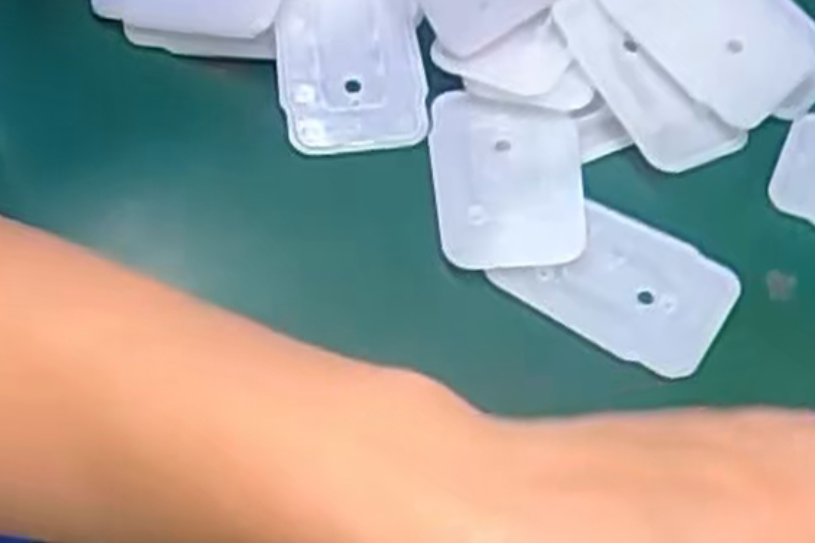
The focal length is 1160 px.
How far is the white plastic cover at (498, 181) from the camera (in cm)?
35.4
